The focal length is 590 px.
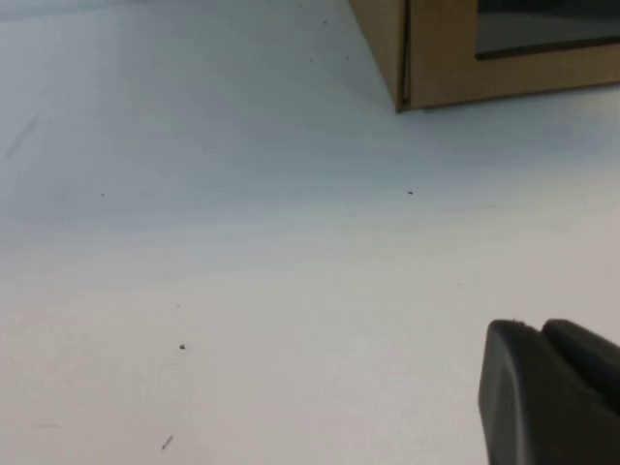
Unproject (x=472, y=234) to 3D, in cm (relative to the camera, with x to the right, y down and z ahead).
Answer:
(9.5, -0.3, 33.2)

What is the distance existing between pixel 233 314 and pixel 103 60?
371mm

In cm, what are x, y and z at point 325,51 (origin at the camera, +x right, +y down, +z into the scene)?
(1.9, -17.3, 54.1)

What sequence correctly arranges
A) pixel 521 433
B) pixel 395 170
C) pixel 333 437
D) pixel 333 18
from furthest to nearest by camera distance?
pixel 333 18 → pixel 395 170 → pixel 333 437 → pixel 521 433

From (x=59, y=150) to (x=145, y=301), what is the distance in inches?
7.47

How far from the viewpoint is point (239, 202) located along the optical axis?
0.373m

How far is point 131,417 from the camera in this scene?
25.9 centimetres

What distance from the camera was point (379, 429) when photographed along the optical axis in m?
0.245

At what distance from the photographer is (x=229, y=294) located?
0.311 metres

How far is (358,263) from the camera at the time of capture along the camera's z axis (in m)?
0.321

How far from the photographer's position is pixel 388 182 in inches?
14.83

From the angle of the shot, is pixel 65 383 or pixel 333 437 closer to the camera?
pixel 333 437

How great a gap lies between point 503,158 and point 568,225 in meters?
0.074

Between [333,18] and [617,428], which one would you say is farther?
[333,18]

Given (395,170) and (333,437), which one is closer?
(333,437)

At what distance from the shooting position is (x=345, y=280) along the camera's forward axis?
0.312m

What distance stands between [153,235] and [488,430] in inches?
10.91

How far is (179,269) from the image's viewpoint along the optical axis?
1.081ft

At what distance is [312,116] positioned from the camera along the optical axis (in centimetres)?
45.0

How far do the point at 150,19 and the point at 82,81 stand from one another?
0.151 m

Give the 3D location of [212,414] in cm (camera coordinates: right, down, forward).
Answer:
(-4.0, 7.6, 25.6)

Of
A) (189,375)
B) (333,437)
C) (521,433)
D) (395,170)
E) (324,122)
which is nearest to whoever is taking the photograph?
(521,433)

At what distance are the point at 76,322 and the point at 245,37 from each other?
14.71 inches
